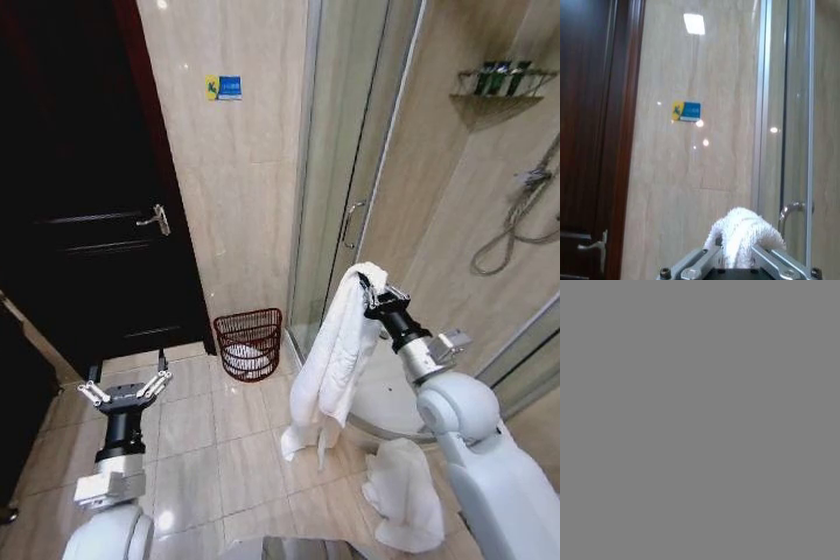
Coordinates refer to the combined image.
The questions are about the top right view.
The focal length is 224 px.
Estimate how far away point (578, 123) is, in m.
1.05
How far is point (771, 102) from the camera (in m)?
0.90
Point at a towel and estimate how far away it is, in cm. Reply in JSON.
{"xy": [740, 234], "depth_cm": 16.3}
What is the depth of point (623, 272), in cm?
88.2
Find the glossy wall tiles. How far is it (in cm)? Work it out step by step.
Location: (695, 25)
Endpoints: (631, 161), (752, 171)
Size in the image = √((752 - 631)² + (171 - 161)²) = 121 px
Physical size ≈ 50.0 cm
Distance = focal length × physical size / size in the image = 224 × 50.0 / 121 = 92.6 cm
